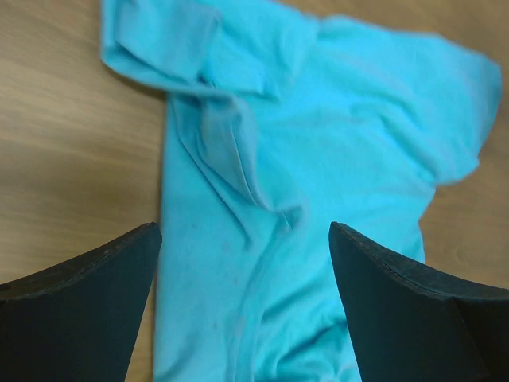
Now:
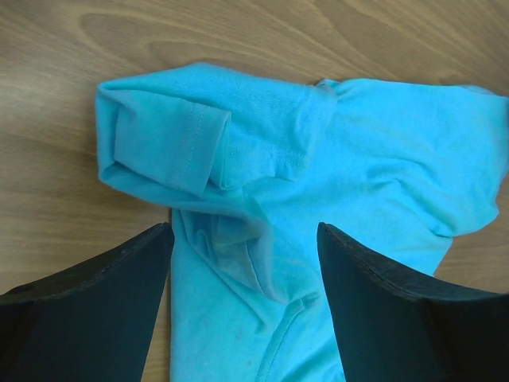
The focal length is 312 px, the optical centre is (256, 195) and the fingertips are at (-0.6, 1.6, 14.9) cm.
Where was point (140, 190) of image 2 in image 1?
[138, 75]
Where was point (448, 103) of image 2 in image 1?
[427, 52]
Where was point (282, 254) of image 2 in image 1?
[268, 166]
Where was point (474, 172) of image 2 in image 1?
[455, 123]
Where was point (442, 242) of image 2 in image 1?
[426, 188]
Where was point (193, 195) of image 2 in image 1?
[185, 81]
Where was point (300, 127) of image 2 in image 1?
[285, 44]
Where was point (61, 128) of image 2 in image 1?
[67, 13]
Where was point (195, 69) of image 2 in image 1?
out of view
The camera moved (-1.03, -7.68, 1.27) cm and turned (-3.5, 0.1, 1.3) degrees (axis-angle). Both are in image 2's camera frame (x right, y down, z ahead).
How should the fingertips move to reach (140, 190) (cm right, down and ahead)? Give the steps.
Match in image 1: (138, 75)
Lens distortion: small
Without the rotation = (138, 75) rotated by (3.5, -0.1, -1.3) degrees = (131, 55)
Parallax in y = 55 - 190 = -135 px
Pixels from centre = 55 - 195 = -140 px
Depth = (focal length × move down - pixels from centre × move ahead) / parallax = (312 × (-7.68) - (-140) × 1.27) / (-135) = (-2396.16 - (-177.8)) / (-135) = -2218.36 / (-135) = 16.4 cm
Right of the camera = (x - centre x) × depth / focal length = (140 - 256) × 16.4 / 312 = -6.1 cm
Down from the camera = (y - centre y) × depth / focal length = (190 - 195) × 16.4 / 312 = -0.3 cm
Offset = (right, down, depth) - fingertips = (-6.1, -0.3, 16.4) - (-0.6, 1.6, 14.9) = (-5.5, -1.9, 1.5) cm
Would closing now pinch that exact spot? no
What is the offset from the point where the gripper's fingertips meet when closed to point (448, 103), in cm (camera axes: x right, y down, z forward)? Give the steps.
Match in image 1: (427, 52)
Lens distortion: small
Without the rotation = (427, 52) rotated by (3.5, -0.1, -1.3) degrees = (428, 24)
Parallax in y = 24 - 103 = -79 px
Pixels from centre = 24 - 195 = -171 px
Depth = (focal length × move down - pixels from centre × move ahead) / parallax = (312 × (-7.68) - (-171) × 1.27) / (-79) = (-2396.16 - (-217.17)) / (-79) = -2178.99 / (-79) = 27.6 cm
Right of the camera ≈ 17.2 cm
Down from the camera ≈ -8.2 cm
Offset = (right, down, depth) - fingertips = (17.2, -8.2, 27.6) - (-0.6, 1.6, 14.9) = (17.8, -9.8, 12.7) cm
Would closing now pinch that exact spot? no
